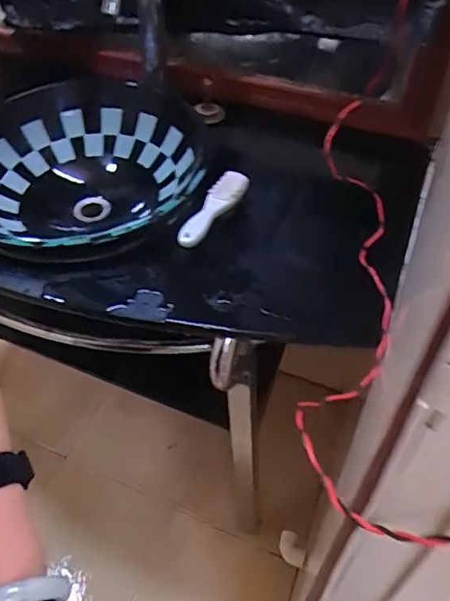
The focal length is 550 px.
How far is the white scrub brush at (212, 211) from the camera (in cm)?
76.8
